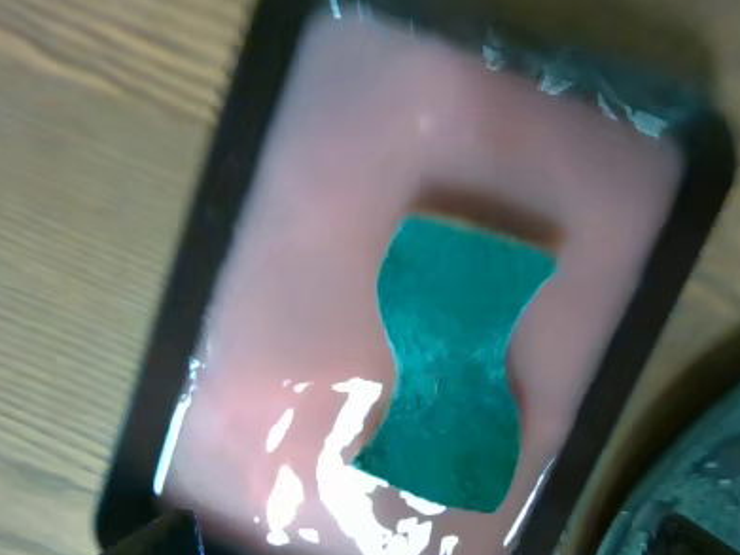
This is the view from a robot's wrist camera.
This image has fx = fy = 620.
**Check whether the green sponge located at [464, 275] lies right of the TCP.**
yes

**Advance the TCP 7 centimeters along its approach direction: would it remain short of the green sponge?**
yes

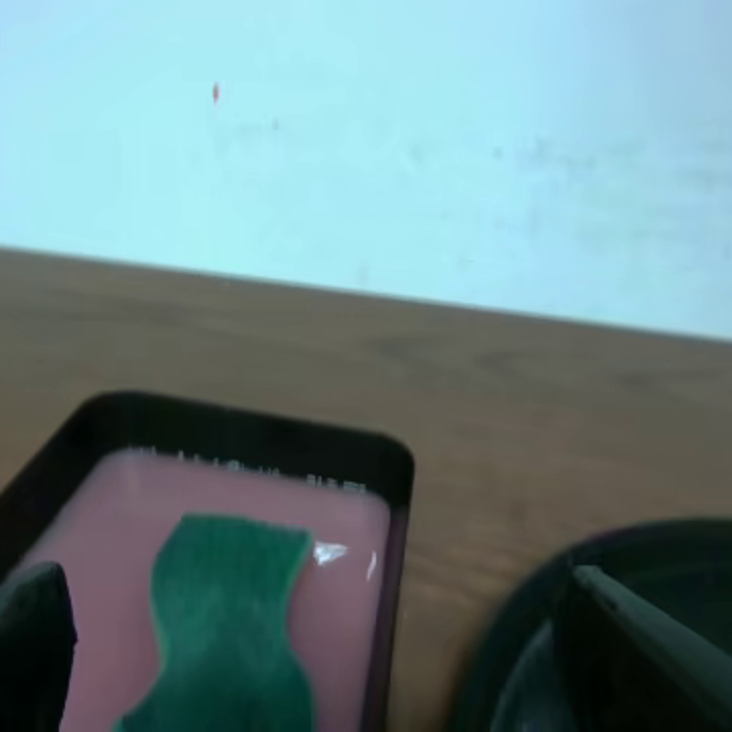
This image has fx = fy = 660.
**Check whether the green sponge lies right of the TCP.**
no

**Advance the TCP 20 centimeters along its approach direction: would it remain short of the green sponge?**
no

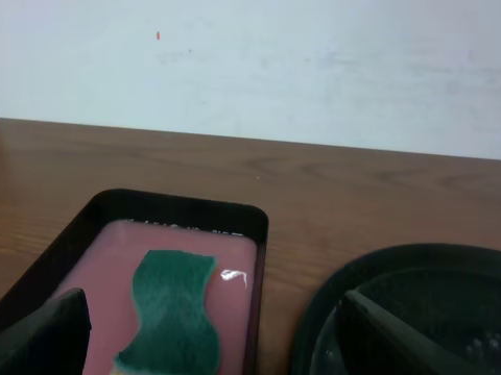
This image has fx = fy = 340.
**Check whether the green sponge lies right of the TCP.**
no

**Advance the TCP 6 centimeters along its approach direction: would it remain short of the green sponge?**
yes

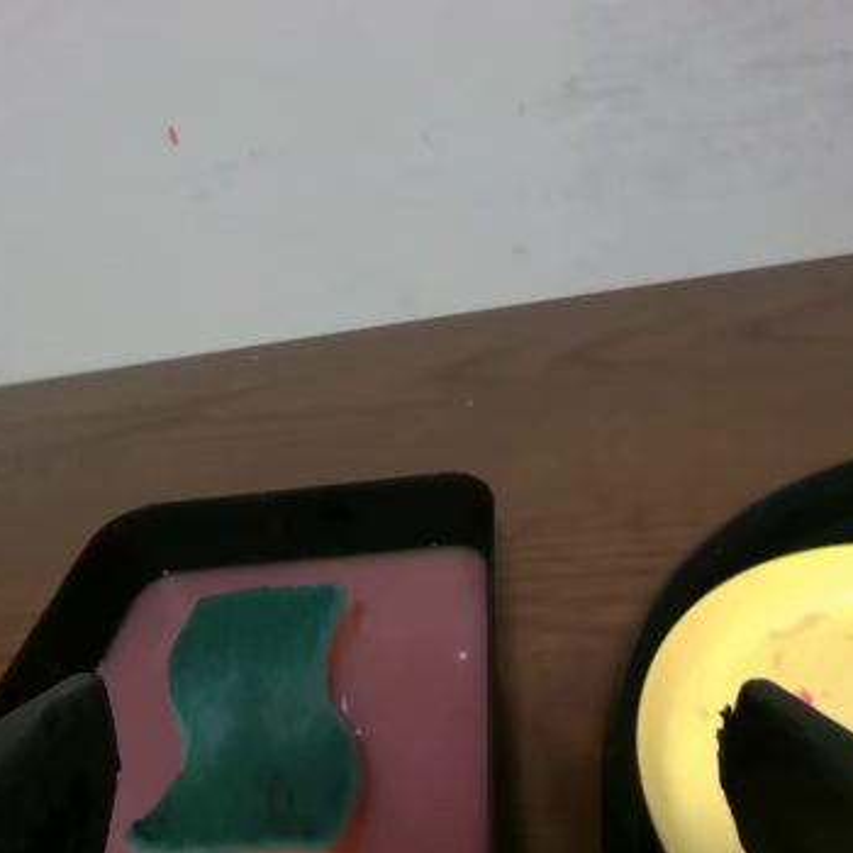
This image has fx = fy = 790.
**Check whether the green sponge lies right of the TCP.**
no

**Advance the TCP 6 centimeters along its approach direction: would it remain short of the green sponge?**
yes

